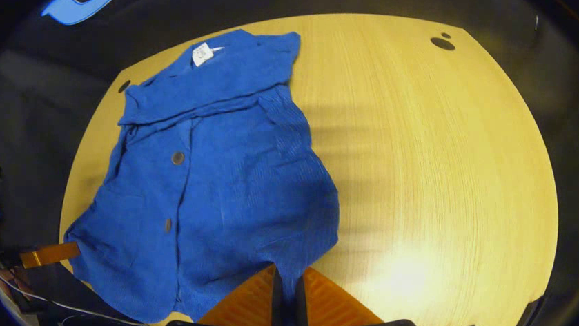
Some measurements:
(1) Which one is more distant from the lens: the spot at (274, 298) or the spot at (457, 155)?
Solution: the spot at (457, 155)
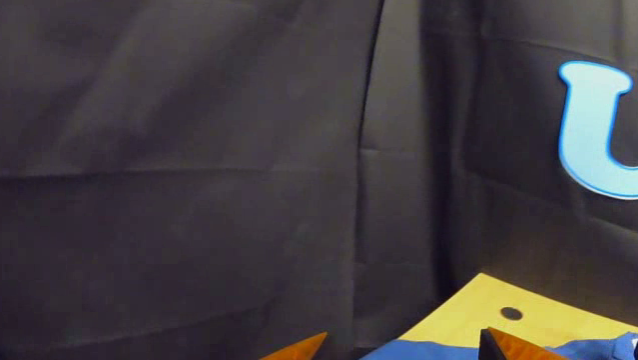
(2) Which one is more distant from the lens: the spot at (257, 91) or the spot at (403, 54)?
Solution: the spot at (403, 54)
